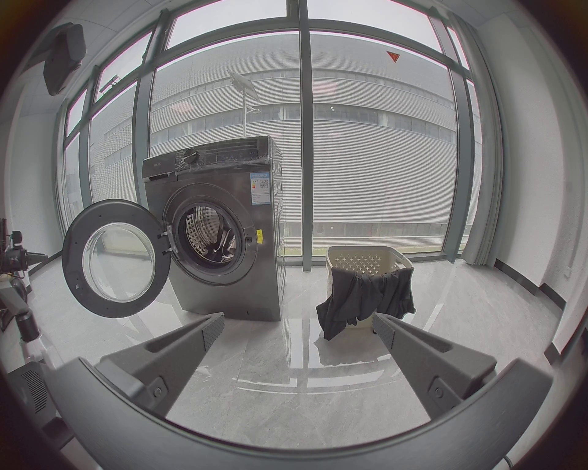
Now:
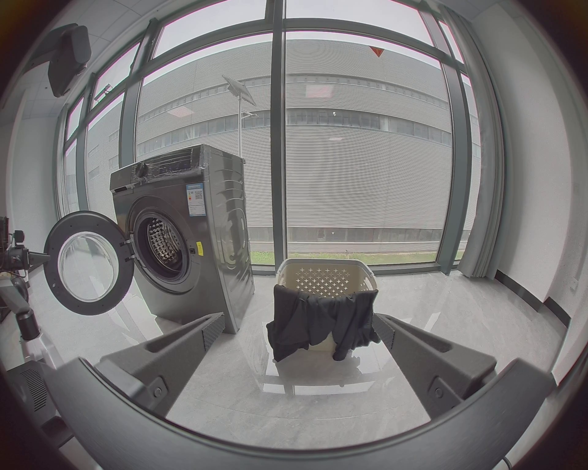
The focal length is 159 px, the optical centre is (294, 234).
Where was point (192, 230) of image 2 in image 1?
[252, 218]
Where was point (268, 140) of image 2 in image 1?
[296, 137]
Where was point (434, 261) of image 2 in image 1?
[440, 251]
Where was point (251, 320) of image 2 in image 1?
[289, 307]
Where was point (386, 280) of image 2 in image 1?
hidden
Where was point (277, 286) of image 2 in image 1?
[334, 268]
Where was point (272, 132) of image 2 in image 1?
[304, 129]
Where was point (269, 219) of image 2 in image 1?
[295, 212]
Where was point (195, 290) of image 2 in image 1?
[245, 280]
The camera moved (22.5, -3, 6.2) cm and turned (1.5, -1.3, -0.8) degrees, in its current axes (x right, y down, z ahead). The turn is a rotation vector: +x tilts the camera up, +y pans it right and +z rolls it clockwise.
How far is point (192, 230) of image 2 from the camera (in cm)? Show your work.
In image 1: (252, 218)
Lens distortion: too large to triangulate
Depth by eye ≈ 50.8 cm
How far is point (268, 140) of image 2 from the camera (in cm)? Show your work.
In image 1: (296, 137)
Lens distortion: too large to triangulate
Depth by eye ≈ 98.0 cm
